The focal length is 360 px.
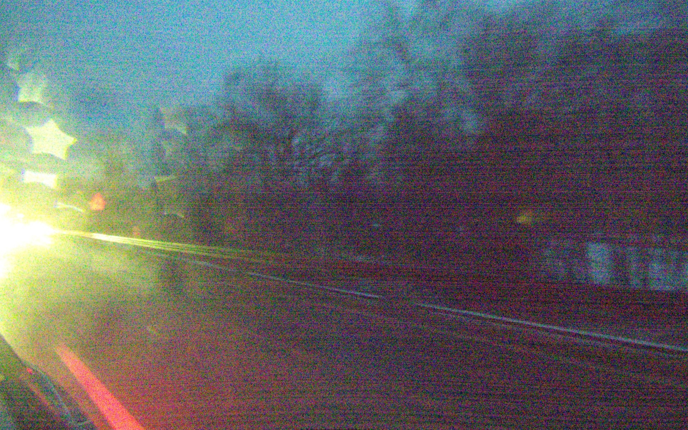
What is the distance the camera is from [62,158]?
2215 cm

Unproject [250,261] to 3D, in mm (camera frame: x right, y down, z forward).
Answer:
(-2284, 1192, 9288)

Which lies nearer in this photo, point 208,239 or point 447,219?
point 447,219

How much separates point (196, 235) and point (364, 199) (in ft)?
92.8

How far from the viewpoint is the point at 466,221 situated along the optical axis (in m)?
27.7

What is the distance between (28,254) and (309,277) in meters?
17.7

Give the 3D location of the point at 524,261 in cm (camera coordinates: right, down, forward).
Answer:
(1415, 353, 2717)

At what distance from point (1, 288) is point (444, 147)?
29118 mm

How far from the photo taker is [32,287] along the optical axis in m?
8.28

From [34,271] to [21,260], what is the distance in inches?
151

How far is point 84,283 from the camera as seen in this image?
9.00 meters

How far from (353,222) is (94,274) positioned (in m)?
32.2

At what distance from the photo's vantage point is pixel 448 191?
1089 inches

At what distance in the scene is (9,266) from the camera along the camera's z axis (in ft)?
38.5

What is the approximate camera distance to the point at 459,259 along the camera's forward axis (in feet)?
99.5

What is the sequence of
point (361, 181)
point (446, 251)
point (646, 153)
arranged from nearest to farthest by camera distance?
point (646, 153) < point (446, 251) < point (361, 181)

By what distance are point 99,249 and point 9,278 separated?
1008 cm

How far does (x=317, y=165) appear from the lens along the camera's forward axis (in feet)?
192

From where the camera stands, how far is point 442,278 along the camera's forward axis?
108 feet

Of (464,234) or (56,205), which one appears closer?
(56,205)

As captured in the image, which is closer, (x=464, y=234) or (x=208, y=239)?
(x=464, y=234)

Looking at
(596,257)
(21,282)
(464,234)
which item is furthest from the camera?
(464,234)

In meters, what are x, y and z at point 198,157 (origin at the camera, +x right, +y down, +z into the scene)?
(-20.13, -7.88, 51.34)
